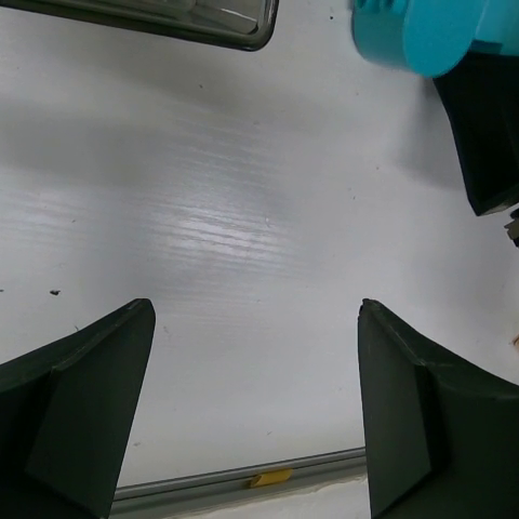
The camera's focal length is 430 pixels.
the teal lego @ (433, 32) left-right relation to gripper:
Right.
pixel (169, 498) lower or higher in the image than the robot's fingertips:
Lower.
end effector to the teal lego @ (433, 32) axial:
9.1 centimetres.
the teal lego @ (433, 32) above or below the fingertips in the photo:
Above.
